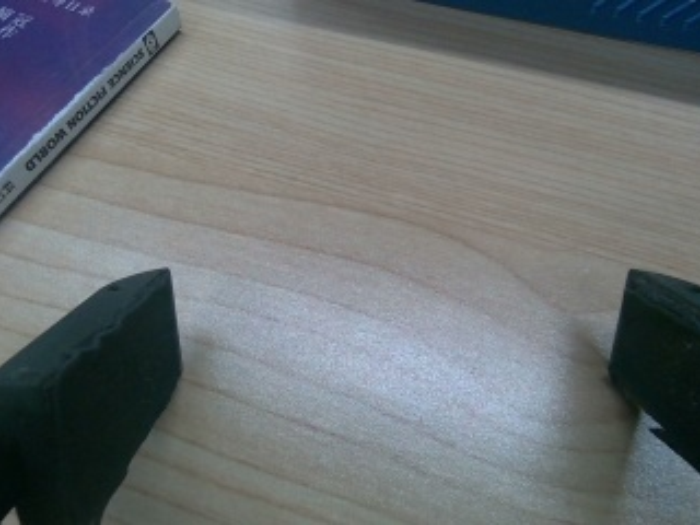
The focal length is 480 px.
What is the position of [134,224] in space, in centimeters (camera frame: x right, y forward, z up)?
(-5.2, 11.5, 0.9)

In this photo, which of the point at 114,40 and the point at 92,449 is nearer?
the point at 92,449

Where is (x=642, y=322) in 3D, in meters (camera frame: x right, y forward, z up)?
(0.047, 0.075, -0.010)

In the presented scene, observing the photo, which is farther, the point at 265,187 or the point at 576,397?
the point at 265,187

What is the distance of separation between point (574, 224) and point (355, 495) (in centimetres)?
7.8

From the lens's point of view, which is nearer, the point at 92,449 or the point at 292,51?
the point at 92,449

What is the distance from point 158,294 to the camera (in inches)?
2.94

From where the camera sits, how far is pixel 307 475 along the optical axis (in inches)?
3.48

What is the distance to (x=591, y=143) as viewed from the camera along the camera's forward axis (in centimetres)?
12.5

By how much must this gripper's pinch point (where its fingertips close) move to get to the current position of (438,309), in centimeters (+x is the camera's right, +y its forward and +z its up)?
(1.0, -0.9, -0.4)

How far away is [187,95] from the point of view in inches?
5.30

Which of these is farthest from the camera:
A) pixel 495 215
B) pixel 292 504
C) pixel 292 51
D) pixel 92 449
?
pixel 292 51

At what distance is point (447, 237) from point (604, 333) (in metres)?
0.04

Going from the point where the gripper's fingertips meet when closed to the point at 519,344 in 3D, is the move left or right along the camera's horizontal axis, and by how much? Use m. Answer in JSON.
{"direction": "right", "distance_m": 0.026}

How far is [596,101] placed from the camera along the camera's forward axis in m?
0.13

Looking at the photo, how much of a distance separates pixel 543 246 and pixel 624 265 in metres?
0.02

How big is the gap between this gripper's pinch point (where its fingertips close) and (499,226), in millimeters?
30

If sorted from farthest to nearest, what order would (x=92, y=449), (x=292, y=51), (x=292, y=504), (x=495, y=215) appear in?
(x=292, y=51) → (x=495, y=215) → (x=292, y=504) → (x=92, y=449)

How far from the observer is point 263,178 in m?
0.12

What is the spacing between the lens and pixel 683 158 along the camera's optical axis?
0.400ft

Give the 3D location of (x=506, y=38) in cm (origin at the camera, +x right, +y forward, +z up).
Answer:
(4.8, 14.4, 6.9)

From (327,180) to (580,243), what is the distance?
63 millimetres

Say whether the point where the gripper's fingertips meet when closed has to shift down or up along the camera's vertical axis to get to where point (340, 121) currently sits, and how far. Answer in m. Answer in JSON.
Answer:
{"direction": "up", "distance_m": 0.045}

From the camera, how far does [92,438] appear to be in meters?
0.06

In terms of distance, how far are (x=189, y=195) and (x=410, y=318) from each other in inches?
2.45

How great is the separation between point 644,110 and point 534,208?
4.9 cm

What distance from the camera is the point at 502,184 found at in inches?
4.68
